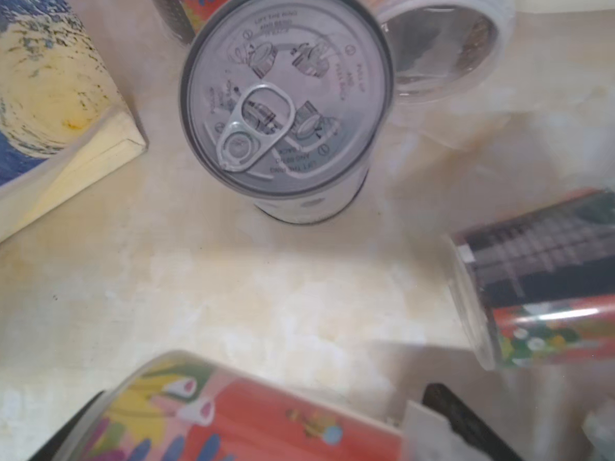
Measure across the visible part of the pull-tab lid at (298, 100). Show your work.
Real size ≈ 7.4 cm
Endpoints: (185, 63), (380, 128)
Size in pixels = √((380 − 185)² + (128 − 63)²) = 206 px
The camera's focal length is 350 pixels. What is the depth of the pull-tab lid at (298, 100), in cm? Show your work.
Distance = focal length × real size / size in pixels = 350 × 7.4 / 206 = 12.6 cm
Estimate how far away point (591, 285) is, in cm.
11.5
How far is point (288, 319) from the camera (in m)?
0.190
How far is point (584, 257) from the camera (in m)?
0.117
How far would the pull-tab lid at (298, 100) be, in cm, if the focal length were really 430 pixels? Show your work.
Distance = focal length × real size / size in pixels = 430 × 7.4 / 206 = 15.4 cm
